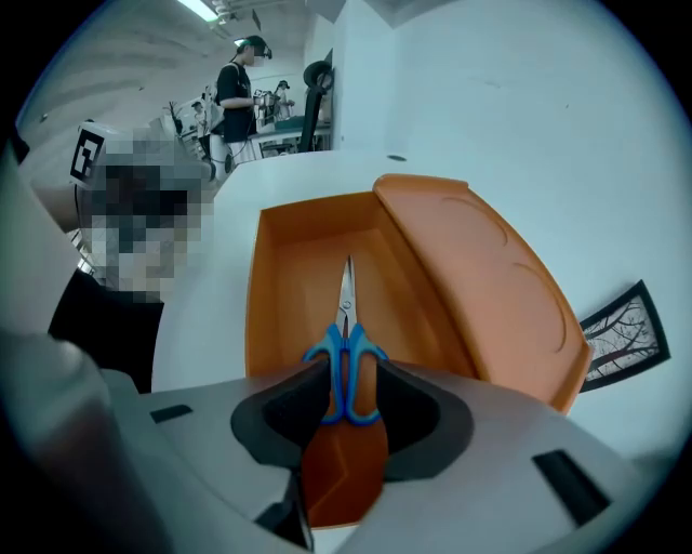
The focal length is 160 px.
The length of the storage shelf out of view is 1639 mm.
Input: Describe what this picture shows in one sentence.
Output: A gripper's two dark-tipped jaws are at a pair of blue-handled scissors over an open orange box on a white table, with people standing in the room behind.
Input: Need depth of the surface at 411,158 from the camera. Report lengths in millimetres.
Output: approx. 503mm
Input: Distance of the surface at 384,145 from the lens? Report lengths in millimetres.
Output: approx. 715mm
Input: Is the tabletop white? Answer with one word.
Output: Yes
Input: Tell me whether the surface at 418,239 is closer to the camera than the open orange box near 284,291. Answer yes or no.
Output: yes
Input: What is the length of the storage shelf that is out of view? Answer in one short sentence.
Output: The storage shelf is 1639 mm long.
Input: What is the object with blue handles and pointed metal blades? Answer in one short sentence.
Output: It is a pair of scissors.
